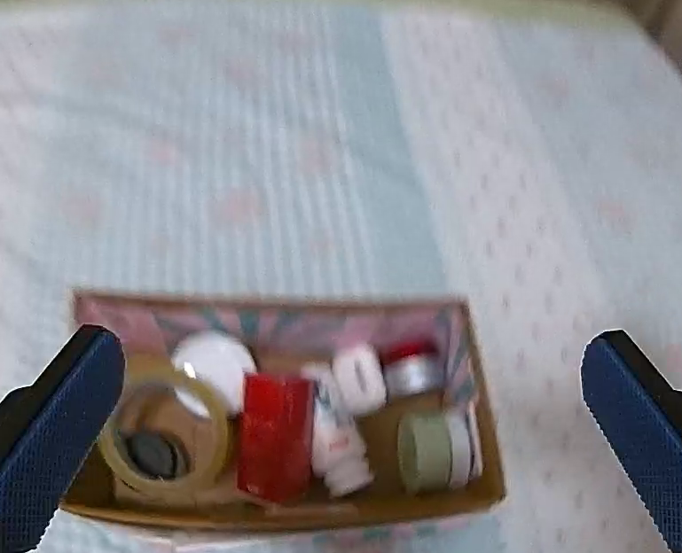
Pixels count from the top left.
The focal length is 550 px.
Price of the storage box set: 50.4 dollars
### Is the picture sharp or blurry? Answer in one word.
Blurry

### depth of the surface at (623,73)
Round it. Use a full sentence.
The estimated depth of the surface at (623,73) from the camera is 71 cm.

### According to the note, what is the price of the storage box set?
The storage box set costs 50.4 dollars.

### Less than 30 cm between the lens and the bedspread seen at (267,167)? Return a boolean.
False

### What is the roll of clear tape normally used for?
Sticking or sealing things

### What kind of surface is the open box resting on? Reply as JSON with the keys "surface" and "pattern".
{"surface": "patterned fabric", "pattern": "stripes and faint pink spots"}

